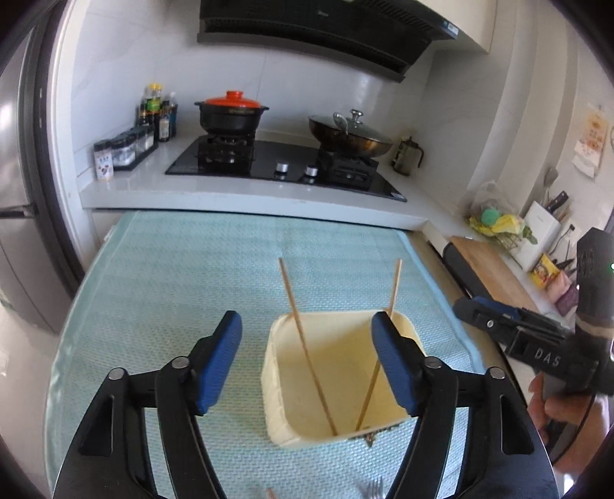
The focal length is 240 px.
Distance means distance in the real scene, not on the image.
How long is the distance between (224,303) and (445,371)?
1.131ft

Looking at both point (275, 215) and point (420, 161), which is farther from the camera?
point (420, 161)

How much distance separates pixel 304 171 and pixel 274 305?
0.46 m

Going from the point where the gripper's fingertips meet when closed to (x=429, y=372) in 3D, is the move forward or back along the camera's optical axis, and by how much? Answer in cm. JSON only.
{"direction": "back", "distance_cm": 5.7}

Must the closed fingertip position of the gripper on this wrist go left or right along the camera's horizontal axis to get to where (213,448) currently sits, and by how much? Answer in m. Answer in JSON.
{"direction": "left", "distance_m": 0.107}

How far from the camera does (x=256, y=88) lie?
0.81 metres

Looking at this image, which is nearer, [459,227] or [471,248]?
[471,248]

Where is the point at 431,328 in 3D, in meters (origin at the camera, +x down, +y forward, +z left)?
(0.149, 0.411, -0.254)

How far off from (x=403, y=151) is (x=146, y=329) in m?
1.17

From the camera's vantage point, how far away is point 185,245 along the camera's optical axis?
436mm

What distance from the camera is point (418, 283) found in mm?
512

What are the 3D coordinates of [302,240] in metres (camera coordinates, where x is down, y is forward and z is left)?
(-0.030, 0.530, 0.005)

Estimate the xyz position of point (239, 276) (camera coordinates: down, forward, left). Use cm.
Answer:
(4.0, 41.1, 11.7)

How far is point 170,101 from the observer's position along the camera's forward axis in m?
0.71

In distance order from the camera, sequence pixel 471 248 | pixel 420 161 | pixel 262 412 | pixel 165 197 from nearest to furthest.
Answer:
pixel 262 412, pixel 165 197, pixel 471 248, pixel 420 161

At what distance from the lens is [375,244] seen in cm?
59.0

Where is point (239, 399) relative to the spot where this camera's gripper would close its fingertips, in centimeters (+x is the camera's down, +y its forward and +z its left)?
(14.9, 12.1, 8.3)

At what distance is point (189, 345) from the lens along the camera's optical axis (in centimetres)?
28.9

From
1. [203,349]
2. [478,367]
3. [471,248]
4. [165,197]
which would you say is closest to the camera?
[203,349]

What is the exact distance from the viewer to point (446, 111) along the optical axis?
30.32 inches

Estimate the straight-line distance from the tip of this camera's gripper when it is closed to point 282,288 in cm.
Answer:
28.8

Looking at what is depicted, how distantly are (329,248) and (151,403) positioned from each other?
0.49 metres

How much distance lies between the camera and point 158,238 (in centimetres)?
43.1

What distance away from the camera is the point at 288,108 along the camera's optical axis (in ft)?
2.94

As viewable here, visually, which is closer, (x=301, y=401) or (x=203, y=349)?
(x=203, y=349)

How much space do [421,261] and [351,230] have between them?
210 millimetres

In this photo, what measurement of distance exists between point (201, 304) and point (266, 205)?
0.962 feet
